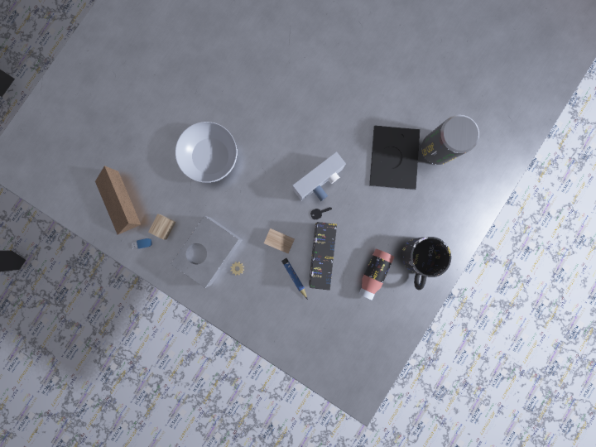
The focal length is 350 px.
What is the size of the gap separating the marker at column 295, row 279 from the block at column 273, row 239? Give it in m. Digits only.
0.010
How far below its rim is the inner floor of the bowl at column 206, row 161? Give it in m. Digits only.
0.036
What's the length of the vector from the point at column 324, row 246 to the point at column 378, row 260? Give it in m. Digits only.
0.119
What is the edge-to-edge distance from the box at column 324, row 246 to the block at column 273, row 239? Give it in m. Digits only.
0.040
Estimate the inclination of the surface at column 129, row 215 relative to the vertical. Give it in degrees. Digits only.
2
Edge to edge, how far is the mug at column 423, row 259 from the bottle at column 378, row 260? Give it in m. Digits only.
0.021
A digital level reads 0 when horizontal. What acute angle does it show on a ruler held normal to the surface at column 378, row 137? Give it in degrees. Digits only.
89
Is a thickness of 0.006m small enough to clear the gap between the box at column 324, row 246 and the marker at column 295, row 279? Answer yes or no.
yes
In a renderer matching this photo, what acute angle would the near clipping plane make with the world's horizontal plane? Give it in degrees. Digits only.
3
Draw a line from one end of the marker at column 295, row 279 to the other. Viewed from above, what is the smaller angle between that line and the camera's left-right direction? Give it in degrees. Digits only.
59
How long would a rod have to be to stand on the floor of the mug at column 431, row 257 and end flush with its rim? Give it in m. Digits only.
0.064
